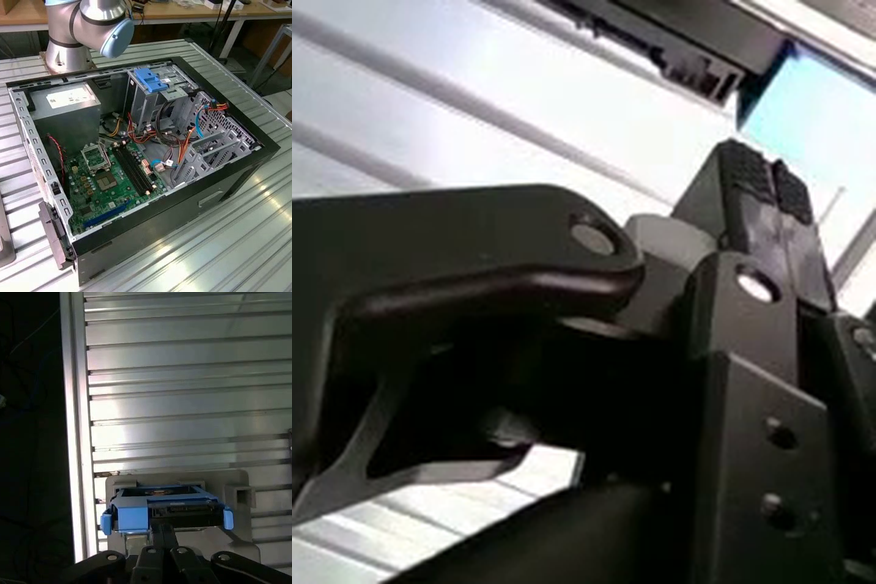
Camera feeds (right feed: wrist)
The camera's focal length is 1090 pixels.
Need depth of point column 768, row 26 from the camera.
A. 196 millimetres
B. 103 millimetres
A.
For the log: distance between point column 781, row 121 and point column 454, row 456?
A. 57 millimetres
B. 115 millimetres
B.
the depth at point column 781, row 121?
A. 140 millimetres
B. 201 millimetres
C. 69 millimetres
D. 98 millimetres
B.
Estimate depth: point column 781, row 563.
A. 79 millimetres
B. 48 millimetres
C. 18 millimetres
D. 29 millimetres
A.
When you look at this picture and think about how far things are from the camera, which would you say is nearer, point column 463, row 245 or point column 490, row 34?
A. point column 463, row 245
B. point column 490, row 34
A.
In this image, which is closer: point column 454, row 456 or point column 318, row 324?
A. point column 454, row 456
B. point column 318, row 324
B.
